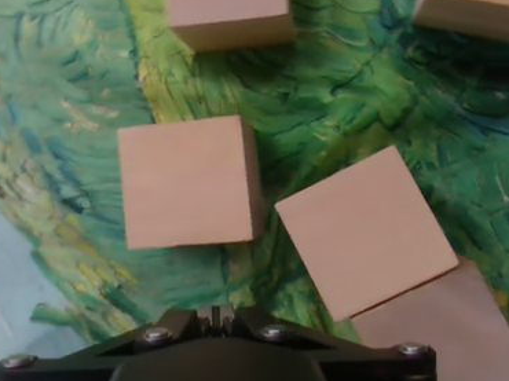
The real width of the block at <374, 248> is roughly 5.9 centimeters.
